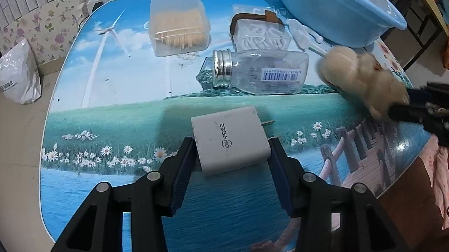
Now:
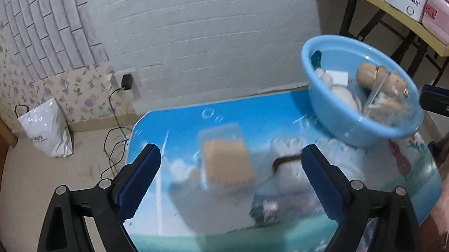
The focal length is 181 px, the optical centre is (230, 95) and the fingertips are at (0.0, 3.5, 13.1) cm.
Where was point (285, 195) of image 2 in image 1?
[243, 52]
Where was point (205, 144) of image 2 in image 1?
[156, 5]
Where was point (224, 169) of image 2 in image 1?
[172, 25]
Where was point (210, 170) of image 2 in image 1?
[156, 26]
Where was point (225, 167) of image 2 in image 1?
[173, 23]
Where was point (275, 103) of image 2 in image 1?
out of view
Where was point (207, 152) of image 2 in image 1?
[156, 12]
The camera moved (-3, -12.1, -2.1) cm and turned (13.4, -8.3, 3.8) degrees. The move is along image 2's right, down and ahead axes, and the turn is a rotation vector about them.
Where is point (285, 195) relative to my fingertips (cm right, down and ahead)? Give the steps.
Match in image 1: (243, 52)
Lens distortion: too large to triangulate
Estimated depth ≈ 18.2 cm
Right of the camera ≈ 6.4 cm
Down from the camera ≈ 11.7 cm
Offset = (right, down, depth) - fingertips = (6.4, 11.7, 18.2) - (0.0, 3.5, 13.1) = (6.4, 8.2, 5.1) cm
Between the fingers? no
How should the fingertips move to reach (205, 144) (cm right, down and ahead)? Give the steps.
Match in image 1: (156, 5)
Lens distortion: too large to triangulate
Estimated depth ≈ 24.1 cm
Right of the camera ≈ -3.5 cm
Down from the camera ≈ 6.7 cm
Offset = (right, down, depth) - fingertips = (-3.5, 6.7, 24.1) - (0.0, 3.5, 13.1) = (-3.5, 3.2, 11.0) cm
Between the fingers? no
